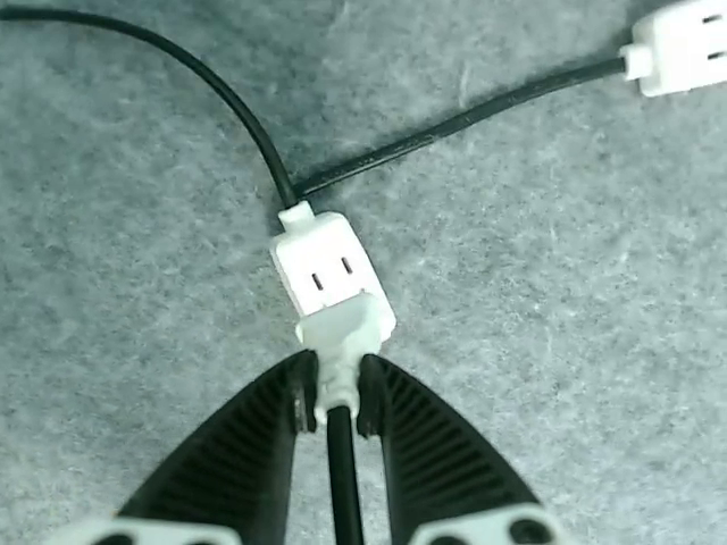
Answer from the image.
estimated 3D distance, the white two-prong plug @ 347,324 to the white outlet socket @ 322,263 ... 4.1 centimeters
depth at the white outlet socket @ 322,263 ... 17.5 centimeters
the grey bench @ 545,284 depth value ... 20.4 centimeters
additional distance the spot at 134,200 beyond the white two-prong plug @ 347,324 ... 4.9 centimeters
